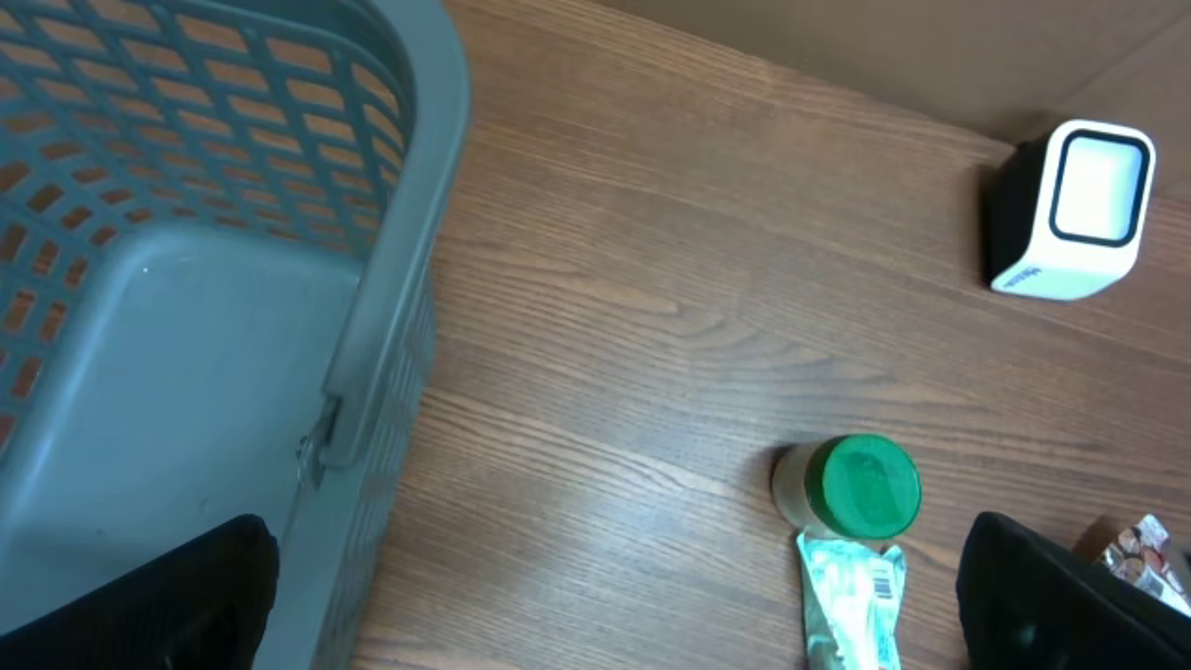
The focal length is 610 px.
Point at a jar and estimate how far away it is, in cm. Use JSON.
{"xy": [845, 477], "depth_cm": 37.5}
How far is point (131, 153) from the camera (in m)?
0.348
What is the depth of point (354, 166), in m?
0.314
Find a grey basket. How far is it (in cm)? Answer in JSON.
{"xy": [192, 267], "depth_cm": 41.9}
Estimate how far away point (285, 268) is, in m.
0.426
